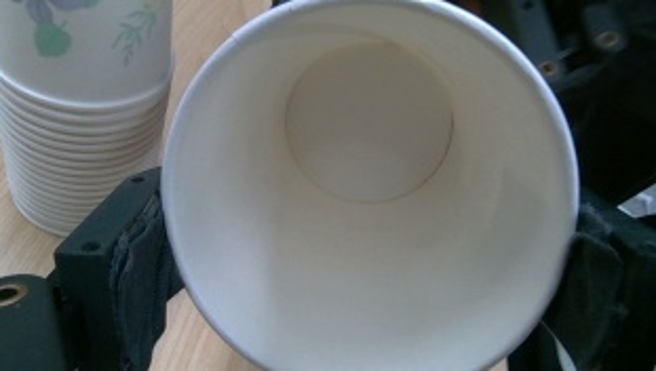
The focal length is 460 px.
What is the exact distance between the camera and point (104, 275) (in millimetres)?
64

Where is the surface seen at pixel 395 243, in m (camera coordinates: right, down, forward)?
(0.016, 0.014, 0.114)

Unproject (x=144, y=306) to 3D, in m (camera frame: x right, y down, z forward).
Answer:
(-0.032, 0.021, 0.077)

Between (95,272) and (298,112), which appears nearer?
(95,272)

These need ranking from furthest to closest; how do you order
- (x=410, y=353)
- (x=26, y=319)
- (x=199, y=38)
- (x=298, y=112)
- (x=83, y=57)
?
1. (x=199, y=38)
2. (x=83, y=57)
3. (x=298, y=112)
4. (x=410, y=353)
5. (x=26, y=319)

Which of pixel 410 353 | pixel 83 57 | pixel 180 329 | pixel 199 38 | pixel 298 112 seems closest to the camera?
pixel 410 353

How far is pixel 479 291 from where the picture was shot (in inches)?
3.50

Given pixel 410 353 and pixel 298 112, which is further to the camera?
pixel 298 112

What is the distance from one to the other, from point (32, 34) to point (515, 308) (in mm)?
158

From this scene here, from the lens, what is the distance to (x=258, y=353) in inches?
3.30

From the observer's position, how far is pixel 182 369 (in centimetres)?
20.8

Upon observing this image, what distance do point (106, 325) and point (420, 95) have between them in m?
0.090

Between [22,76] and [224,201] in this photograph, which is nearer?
[224,201]

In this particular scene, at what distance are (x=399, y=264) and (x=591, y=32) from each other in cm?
10.2

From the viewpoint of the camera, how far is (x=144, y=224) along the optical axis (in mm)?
76

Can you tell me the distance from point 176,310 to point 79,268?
0.172m

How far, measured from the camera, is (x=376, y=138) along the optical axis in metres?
0.129

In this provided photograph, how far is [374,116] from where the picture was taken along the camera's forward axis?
125 millimetres

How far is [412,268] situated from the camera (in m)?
0.103

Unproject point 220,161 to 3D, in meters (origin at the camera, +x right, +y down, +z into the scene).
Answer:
(-0.022, -0.005, 0.093)

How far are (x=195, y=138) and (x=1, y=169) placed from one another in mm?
214

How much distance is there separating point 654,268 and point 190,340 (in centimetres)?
19.8

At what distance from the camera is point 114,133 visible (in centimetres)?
17.7
